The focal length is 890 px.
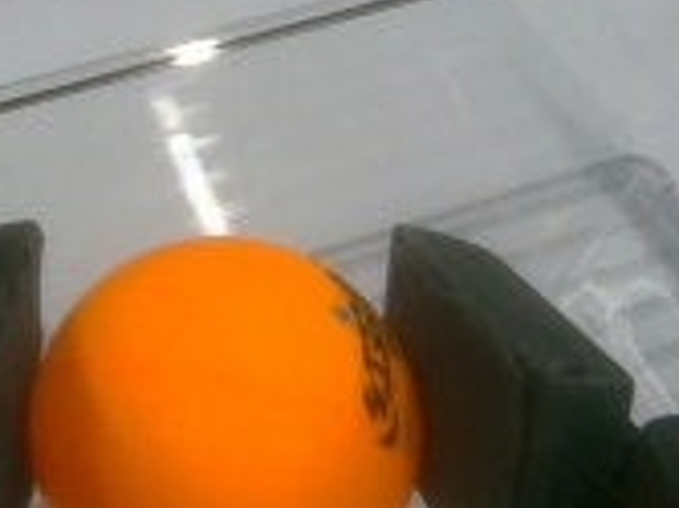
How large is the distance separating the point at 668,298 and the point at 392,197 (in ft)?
0.199

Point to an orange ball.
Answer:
(221, 428)

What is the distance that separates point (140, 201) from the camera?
0.198 metres

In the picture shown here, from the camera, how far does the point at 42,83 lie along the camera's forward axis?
12.6cm

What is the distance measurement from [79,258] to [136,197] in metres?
0.020

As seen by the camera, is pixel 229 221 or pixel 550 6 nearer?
pixel 229 221

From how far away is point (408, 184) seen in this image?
211 mm

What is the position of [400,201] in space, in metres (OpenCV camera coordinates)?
(0.013, -0.012, 0.209)

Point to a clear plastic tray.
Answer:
(575, 50)

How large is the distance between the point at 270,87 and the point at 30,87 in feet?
0.327

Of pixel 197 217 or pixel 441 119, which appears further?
pixel 441 119

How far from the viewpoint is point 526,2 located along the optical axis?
240 mm

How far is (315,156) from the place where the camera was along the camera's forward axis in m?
0.211

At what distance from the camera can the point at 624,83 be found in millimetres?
231

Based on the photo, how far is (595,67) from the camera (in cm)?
23.3

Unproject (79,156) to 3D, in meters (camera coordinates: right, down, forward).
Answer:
(-0.061, -0.023, 0.202)

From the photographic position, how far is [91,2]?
0.237m

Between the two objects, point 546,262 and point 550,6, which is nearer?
point 546,262

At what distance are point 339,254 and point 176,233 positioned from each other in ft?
0.119
